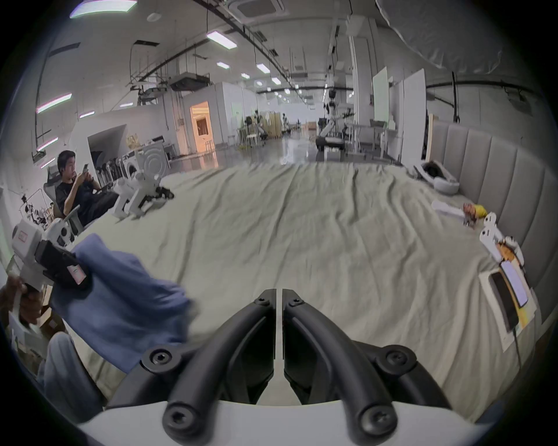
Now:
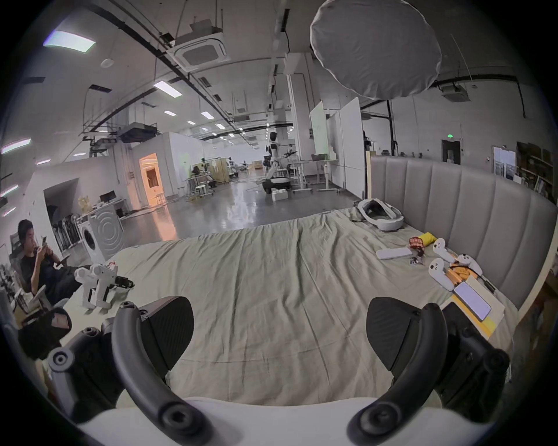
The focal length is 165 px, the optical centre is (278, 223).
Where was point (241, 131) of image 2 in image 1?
[298, 88]
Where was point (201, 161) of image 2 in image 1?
[254, 113]
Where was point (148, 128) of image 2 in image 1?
[200, 78]
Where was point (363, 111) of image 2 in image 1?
[428, 90]
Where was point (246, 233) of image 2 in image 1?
[300, 165]
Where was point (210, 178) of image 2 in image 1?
[262, 130]
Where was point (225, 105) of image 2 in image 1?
[282, 61]
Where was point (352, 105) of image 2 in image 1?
[418, 78]
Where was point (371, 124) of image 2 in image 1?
[434, 107]
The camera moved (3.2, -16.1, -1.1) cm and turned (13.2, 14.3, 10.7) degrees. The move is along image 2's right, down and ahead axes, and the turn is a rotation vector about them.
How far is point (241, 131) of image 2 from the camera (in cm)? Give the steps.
Same point in image 1: (298, 88)
Lens distortion: too large to triangulate
Estimated depth ≈ 609.5 cm
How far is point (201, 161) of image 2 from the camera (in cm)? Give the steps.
Same point in image 1: (254, 113)
Lens distortion: too large to triangulate
Estimated depth ≈ 629.0 cm
